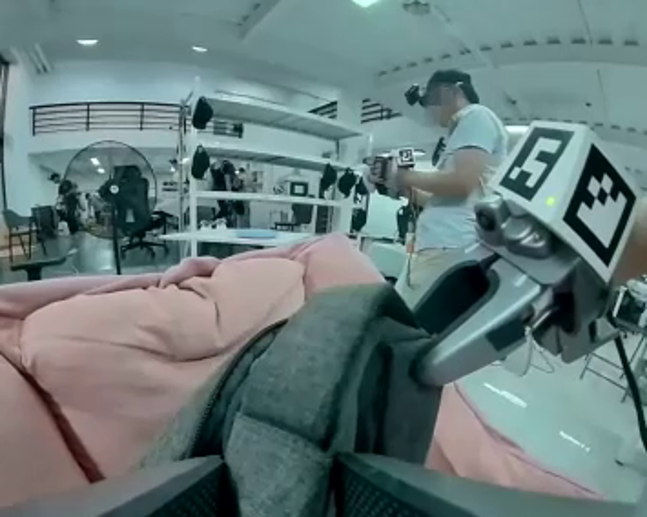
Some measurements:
**Please compute the straight-line distance between the spot at pixel (174, 283) and the spot at pixel (146, 403). Give it in cm. Tell me briefly.**
Best guess: 14.8 cm.

**Tell me if the spot at pixel (128, 252) is farther away than the spot at pixel (440, 288). (yes/no)**
Yes.

**Check: the spot at pixel (146, 403) nearer than 39 cm to camera? (yes/no)**
Yes.

**Is the spot at pixel (301, 119) in excess of 600 cm from the lens? (yes/no)**
No.

